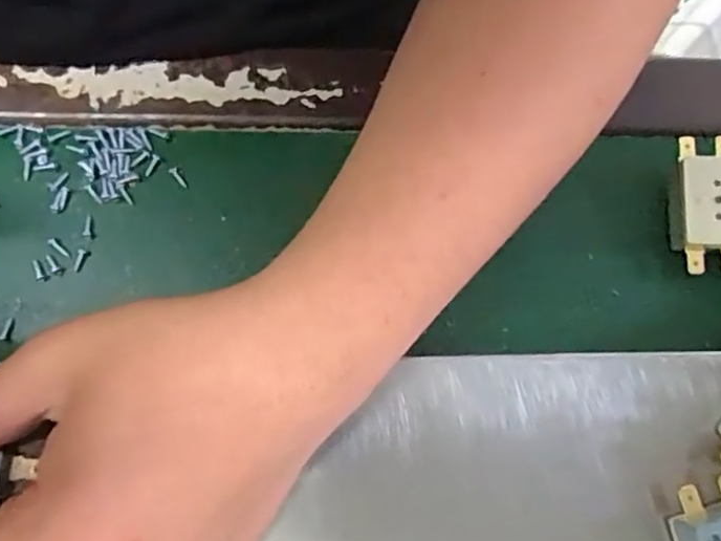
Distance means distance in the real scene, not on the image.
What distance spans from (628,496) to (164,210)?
215 millimetres

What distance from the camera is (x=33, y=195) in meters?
0.269

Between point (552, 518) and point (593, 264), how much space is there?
0.110 meters

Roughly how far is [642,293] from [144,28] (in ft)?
0.775

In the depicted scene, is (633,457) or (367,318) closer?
(367,318)

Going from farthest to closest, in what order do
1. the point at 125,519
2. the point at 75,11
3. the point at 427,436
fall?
the point at 75,11 > the point at 427,436 > the point at 125,519

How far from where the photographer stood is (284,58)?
0.935ft

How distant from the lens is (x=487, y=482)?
0.766 feet

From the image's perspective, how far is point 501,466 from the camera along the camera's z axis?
23.4 cm

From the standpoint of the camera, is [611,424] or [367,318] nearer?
[367,318]

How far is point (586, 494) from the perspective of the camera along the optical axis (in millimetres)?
236

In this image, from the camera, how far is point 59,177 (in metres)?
0.271

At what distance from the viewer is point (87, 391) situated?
173 millimetres

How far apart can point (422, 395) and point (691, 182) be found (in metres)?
0.141

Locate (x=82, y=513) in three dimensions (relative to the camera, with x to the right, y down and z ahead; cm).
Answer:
(-6.6, 5.7, 15.1)

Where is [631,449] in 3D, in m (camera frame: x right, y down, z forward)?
(0.102, 0.068, 0.242)

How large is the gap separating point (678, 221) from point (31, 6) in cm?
27.2

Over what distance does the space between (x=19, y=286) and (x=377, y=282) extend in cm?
15.7

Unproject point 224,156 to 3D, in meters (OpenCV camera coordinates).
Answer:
(-0.058, -0.049, 0.279)

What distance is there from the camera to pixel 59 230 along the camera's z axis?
0.871 feet

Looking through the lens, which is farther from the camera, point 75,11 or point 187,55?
point 187,55

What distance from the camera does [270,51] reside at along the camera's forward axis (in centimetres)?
28.5

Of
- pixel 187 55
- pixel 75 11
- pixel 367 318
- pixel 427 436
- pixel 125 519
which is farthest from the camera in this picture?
pixel 187 55
